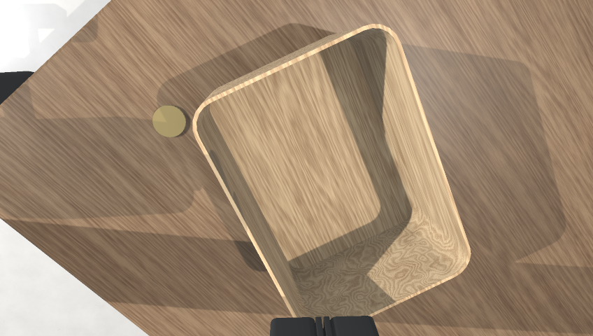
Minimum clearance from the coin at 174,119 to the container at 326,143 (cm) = 1.5
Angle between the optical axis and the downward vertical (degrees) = 17
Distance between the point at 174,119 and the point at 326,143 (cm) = 10.3
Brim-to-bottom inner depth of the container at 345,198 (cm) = 7.5
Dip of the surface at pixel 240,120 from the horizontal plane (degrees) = 0
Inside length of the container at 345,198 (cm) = 14.5
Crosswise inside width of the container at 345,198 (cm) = 10.3
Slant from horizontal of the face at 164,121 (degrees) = 0
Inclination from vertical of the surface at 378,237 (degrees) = 1
